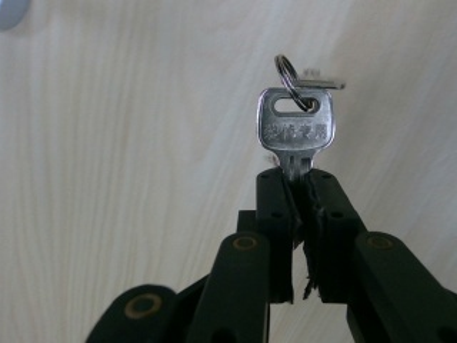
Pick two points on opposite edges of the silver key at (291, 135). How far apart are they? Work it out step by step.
Actual size ~ 2.1 cm
Edge pixels: (259, 135), (333, 135)
Size in the image = 333 - 259 = 74 px
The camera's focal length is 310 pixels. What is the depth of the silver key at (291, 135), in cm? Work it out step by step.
Depth = focal length * actual size / size in the image = 310 * 2.1 / 74 = 8.8 cm
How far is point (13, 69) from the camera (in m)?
0.204
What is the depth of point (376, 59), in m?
0.158
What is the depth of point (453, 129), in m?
0.160
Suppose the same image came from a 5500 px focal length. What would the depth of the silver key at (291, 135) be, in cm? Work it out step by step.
Depth = focal length * actual size / size in the image = 5500 * 2.1 / 74 = 156.1 cm
